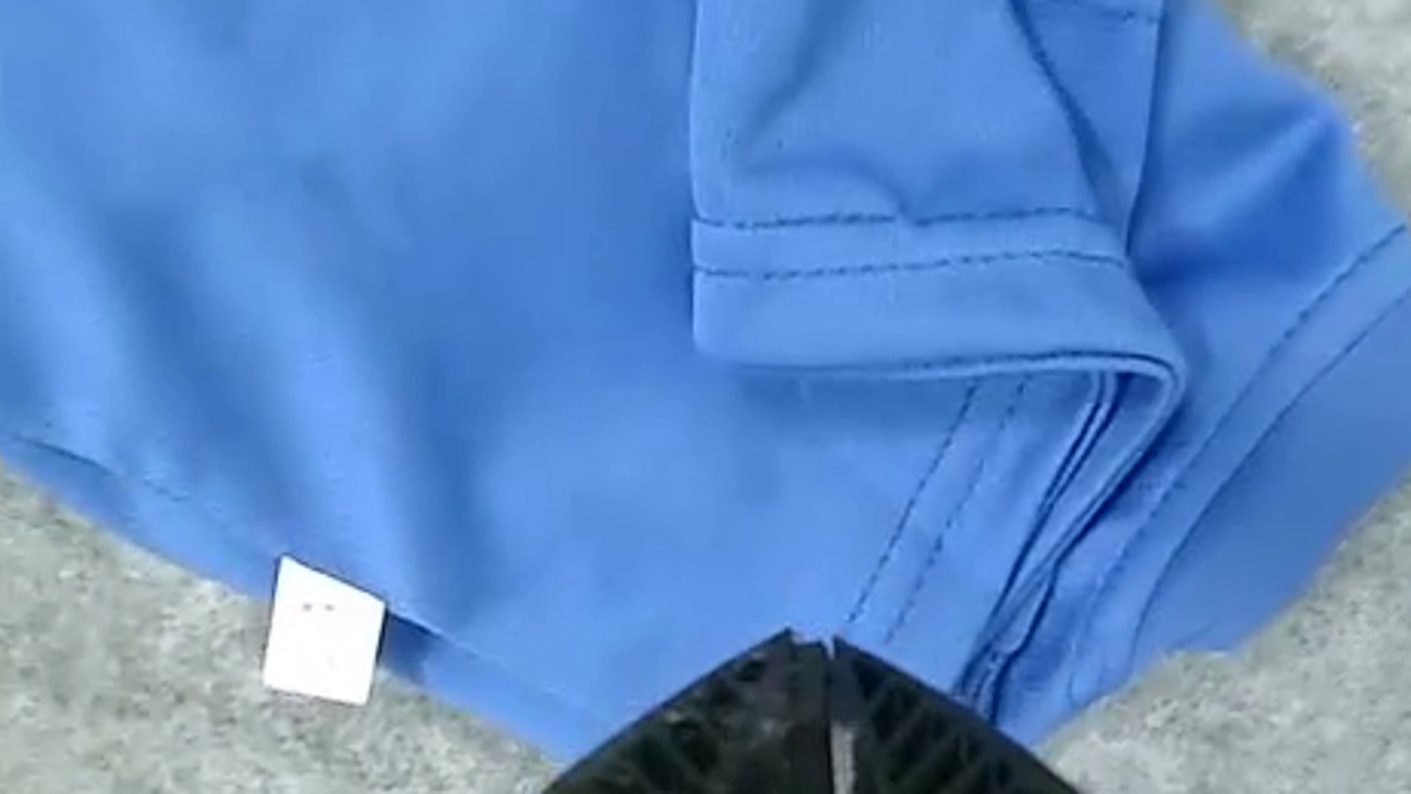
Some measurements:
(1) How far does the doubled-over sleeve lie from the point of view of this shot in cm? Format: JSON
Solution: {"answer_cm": 17.9}
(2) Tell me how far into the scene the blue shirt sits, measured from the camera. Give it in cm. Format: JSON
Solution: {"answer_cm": 19.0}
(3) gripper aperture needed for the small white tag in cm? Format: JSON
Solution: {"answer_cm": 1.6}
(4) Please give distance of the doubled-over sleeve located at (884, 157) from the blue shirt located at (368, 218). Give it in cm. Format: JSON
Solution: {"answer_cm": 7.1}
